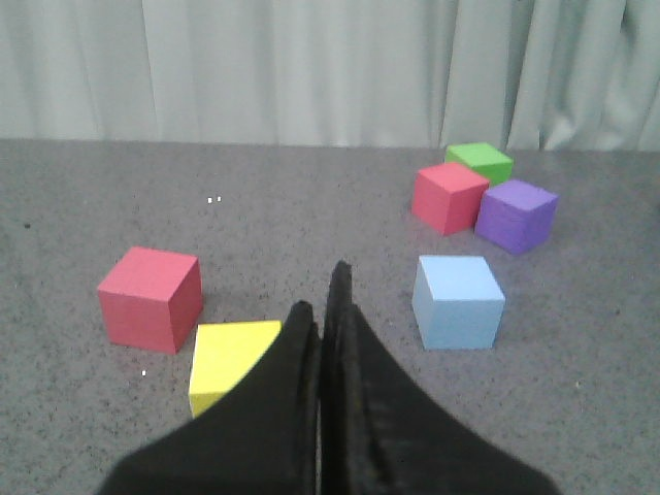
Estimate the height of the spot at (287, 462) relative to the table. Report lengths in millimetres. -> Its height is 274 millimeters.
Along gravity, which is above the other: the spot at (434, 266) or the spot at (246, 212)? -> It's the spot at (434, 266).
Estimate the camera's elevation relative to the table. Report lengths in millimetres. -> It's 325 millimeters up.
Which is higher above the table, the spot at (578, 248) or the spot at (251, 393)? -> It's the spot at (251, 393).
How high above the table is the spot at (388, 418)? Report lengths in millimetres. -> Its height is 267 millimeters.
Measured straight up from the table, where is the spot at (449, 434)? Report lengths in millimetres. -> It's 268 millimeters up.
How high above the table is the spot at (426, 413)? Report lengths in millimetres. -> Its height is 265 millimeters.
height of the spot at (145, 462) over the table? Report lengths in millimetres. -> Its height is 274 millimeters.
